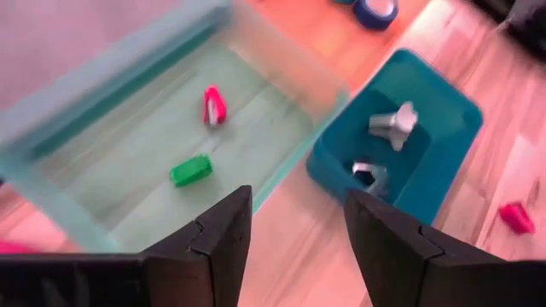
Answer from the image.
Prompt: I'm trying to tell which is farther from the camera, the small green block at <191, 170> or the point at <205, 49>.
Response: the point at <205, 49>

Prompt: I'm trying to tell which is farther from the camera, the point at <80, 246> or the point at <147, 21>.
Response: the point at <147, 21>

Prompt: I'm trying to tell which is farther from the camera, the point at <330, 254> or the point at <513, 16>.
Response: the point at <513, 16>

